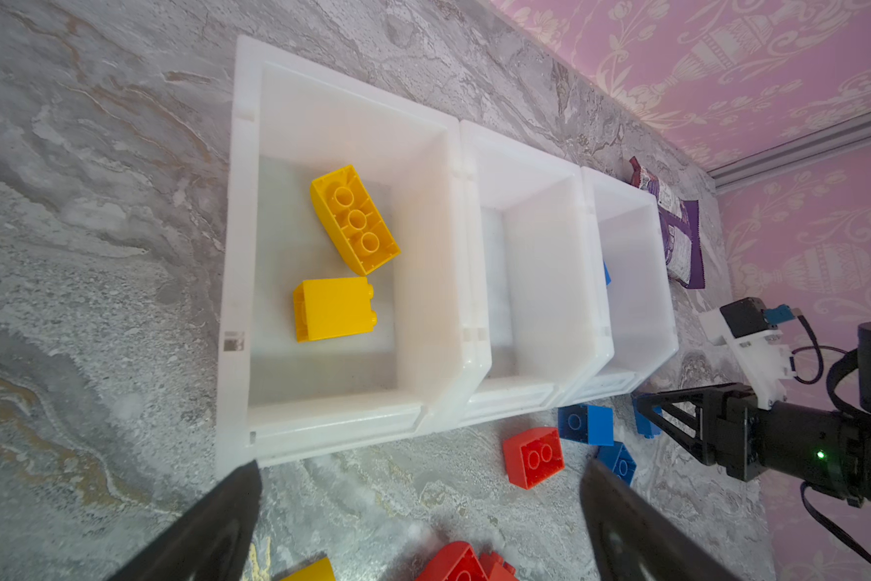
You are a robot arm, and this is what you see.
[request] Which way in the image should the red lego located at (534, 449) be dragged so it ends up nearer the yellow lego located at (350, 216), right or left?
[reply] left
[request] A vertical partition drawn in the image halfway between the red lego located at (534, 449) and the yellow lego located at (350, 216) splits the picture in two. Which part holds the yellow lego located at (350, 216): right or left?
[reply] left
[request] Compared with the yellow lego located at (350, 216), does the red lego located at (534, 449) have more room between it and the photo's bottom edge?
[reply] no
